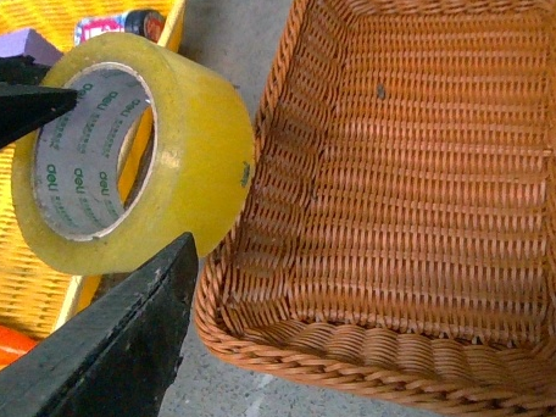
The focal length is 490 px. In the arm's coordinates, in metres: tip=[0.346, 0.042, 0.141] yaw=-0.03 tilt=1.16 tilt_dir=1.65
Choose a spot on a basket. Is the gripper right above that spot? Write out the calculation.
Basket: pixel (405, 259)
Spot straight below the gripper: (445, 382)
Offset right in the picture ≈ -0.023 m
Offset up in the picture ≈ 0.083 m
Picture right, in the arm's axes = (cos(yaw), sin(yaw)) = (cos(-0.03), sin(-0.03)) = (1.000, -0.030)
Picture up, in the arm's axes = (-sin(yaw), cos(yaw)) = (0.030, 1.000)
Move = offset right · picture right + offset up · picture up = -0.023 · (1.000, -0.030) + 0.083 · (0.030, 1.000) = (-0.021, 0.084) m
Goal = tip + move = (0.346, 0.042) + (-0.021, 0.084) = (0.325, 0.126) m
Distance to move = √((-0.021)² + 0.084²) = 0.087 m
Lined up (within 0.02 m)? 0.087 ≥ 0.02, so no
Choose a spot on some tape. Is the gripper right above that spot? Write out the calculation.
Tape: pixel (81, 222)
Spot straight below the gripper: (445, 382)
Offset right in the picture ≈ -0.161 m
Offset up in the picture ≈ 0.059 m
Picture right, in the arm's axes = (cos(yaw), sin(yaw)) = (cos(-0.03), sin(-0.03)) = (1.000, -0.030)
Picture up, in the arm's axes = (-sin(yaw), cos(yaw)) = (0.030, 1.000)
Move = offset right · picture right + offset up · picture up = -0.161 · (1.000, -0.030) + 0.059 · (0.030, 1.000) = (-0.159, 0.064) m
Goal = tip + move = (0.346, 0.042) + (-0.159, 0.064) = (0.187, 0.106) m
Distance to move = √((-0.159)² + 0.064²) = 0.171 m
Lined up (within 0.02 m)? 0.171 ≥ 0.02, so no
